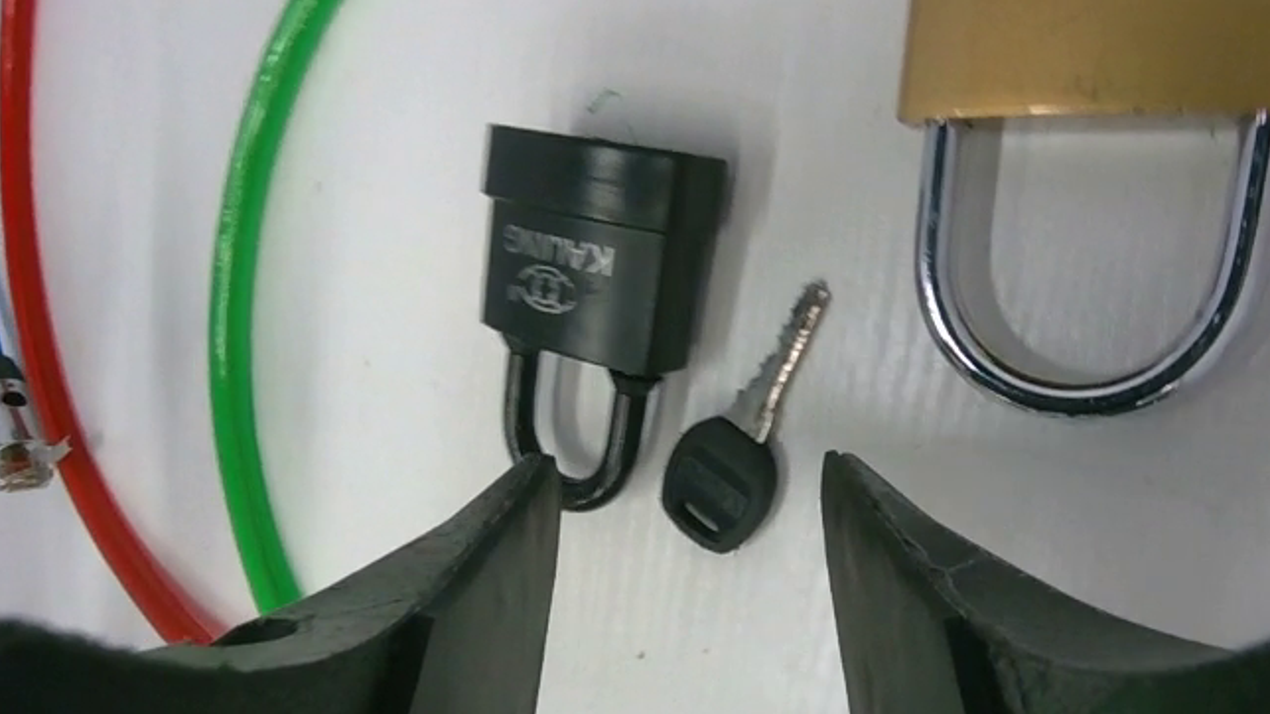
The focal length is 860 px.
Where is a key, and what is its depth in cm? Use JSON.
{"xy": [724, 470], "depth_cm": 18.6}
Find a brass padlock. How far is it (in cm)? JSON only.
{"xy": [1142, 4], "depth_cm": 13.1}
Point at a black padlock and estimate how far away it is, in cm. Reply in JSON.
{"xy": [608, 208], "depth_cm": 17.6}
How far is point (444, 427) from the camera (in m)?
0.249
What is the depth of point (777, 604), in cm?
18.8
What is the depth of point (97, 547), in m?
0.397
